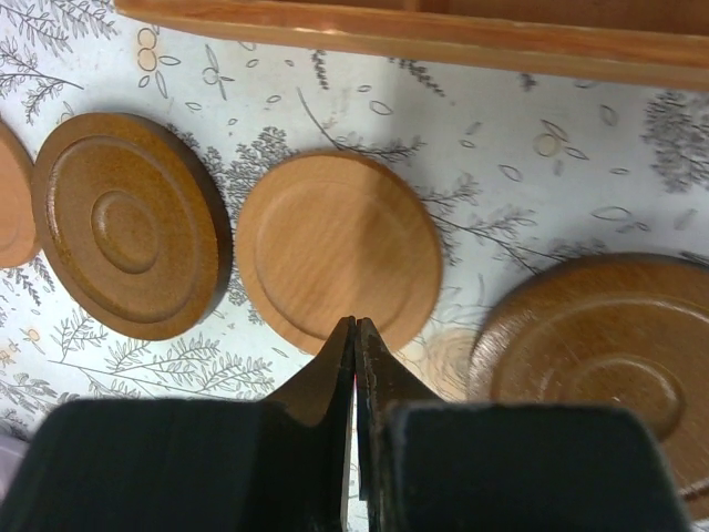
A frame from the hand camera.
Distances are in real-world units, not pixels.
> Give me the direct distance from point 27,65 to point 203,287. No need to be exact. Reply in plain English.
In the real scene, point 27,65 and point 203,287 are separated by 134 mm, point to point.
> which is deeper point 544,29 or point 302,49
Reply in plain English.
Measured from the camera, the farther of point 544,29 and point 302,49 is point 302,49.
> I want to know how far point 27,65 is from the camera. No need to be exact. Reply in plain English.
The z-distance from the camera to point 27,65 is 201 mm.
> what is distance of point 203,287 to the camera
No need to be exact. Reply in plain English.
The depth of point 203,287 is 196 mm.
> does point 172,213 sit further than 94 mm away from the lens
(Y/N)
Y
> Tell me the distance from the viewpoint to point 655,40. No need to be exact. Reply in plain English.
The depth of point 655,40 is 88 mm.
